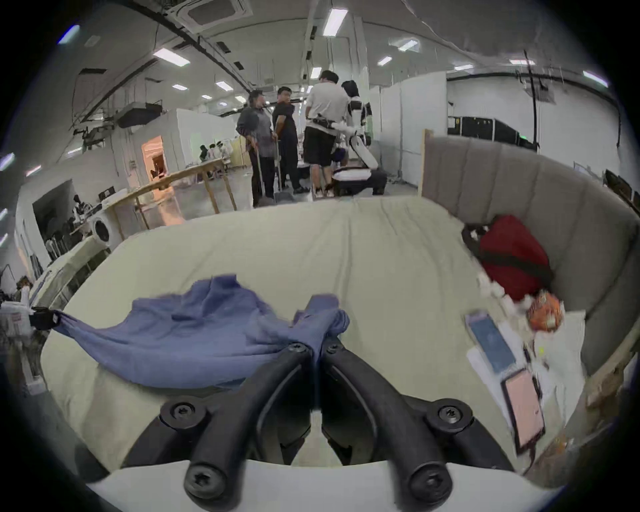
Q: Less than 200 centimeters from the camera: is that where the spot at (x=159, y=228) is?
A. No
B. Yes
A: B. Yes
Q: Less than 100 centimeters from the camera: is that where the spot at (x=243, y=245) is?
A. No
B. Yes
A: B. Yes
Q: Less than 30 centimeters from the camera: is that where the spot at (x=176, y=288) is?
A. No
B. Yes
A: A. No
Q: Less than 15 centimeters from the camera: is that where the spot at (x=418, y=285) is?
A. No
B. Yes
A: A. No
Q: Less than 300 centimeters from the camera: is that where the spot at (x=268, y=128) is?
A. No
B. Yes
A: B. Yes
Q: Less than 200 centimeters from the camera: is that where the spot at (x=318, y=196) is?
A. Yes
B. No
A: B. No
